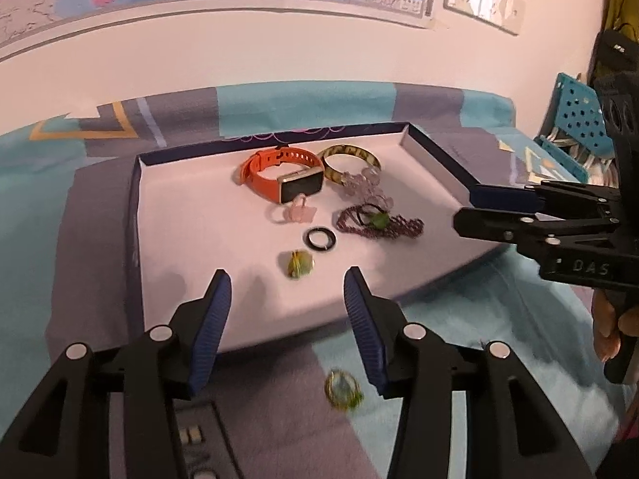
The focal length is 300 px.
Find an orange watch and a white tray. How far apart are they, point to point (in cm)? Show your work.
Orange watch: pixel (282, 189), depth ≈ 23.6 cm
White tray: pixel (201, 222), depth ≈ 22.4 cm
Offset across the image ≈ 6.8 cm
Depth offset = 23.6 − 22.4 = 1.2 cm
Distance = √(offset across the image² + depth offset²) = √(6.8² + 1.2²) = 6.9 cm
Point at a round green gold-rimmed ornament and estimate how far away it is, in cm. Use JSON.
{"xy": [342, 388], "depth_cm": 13.9}
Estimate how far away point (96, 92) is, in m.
0.279
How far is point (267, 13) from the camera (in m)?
0.294
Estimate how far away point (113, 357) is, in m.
0.068
